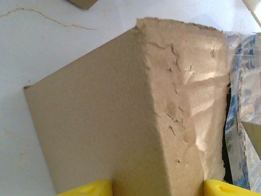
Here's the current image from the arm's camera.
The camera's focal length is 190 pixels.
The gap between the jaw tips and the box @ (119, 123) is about 39 millimetres.
